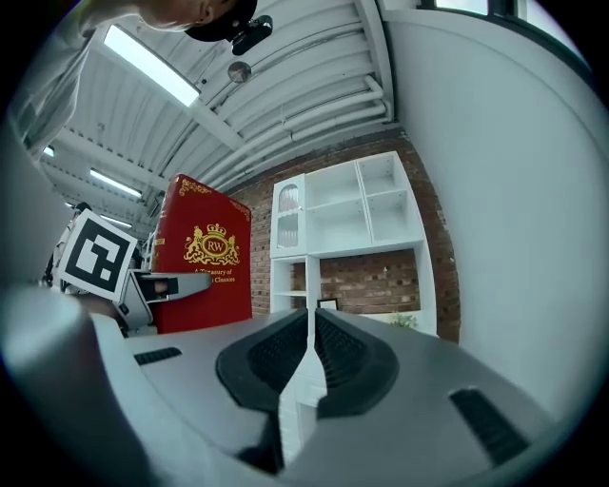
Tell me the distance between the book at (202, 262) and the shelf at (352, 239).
roughly 1009 millimetres
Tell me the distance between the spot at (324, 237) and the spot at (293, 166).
roughly 1054 millimetres
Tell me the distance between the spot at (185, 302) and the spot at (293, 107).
roughly 2063 millimetres
